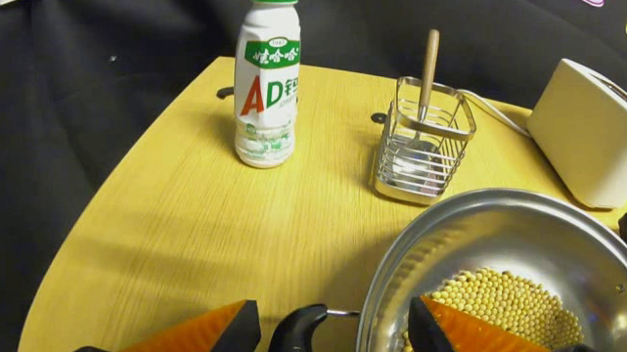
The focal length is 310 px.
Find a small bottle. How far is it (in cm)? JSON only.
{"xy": [267, 53], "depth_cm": 23.6}
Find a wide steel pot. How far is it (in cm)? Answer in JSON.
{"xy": [506, 229], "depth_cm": 23.4}
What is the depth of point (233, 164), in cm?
31.0
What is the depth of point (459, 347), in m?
0.094
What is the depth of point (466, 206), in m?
0.212
